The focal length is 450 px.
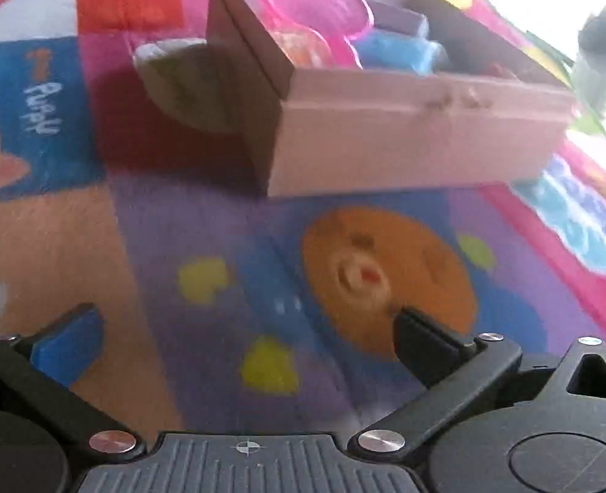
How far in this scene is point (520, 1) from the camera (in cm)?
218.4

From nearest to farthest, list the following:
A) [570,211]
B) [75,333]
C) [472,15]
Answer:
[75,333]
[570,211]
[472,15]

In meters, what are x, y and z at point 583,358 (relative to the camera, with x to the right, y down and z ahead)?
(0.064, 0.026, 0.087)

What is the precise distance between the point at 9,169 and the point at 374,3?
278 mm

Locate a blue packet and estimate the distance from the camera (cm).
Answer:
(398, 53), 27.2 cm

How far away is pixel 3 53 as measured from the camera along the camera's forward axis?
0.270 metres

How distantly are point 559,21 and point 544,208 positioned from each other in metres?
2.444

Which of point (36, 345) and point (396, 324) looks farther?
point (396, 324)

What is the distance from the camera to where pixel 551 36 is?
206.4cm

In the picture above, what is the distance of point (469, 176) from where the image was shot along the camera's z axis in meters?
0.253

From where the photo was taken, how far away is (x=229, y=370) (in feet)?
0.498

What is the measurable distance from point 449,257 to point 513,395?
0.427 ft

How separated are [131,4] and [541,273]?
37.5cm

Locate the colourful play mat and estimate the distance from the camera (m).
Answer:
(13,137), 0.212 m

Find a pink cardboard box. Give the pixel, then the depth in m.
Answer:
(416, 128), 0.213 m

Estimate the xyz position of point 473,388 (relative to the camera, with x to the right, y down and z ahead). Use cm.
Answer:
(3.3, 2.8, 8.0)

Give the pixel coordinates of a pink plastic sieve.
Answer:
(315, 7)

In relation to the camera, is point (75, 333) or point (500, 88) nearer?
point (75, 333)

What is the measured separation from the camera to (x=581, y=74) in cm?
148.6

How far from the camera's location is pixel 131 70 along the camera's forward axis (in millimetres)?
284

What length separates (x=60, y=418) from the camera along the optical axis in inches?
2.51
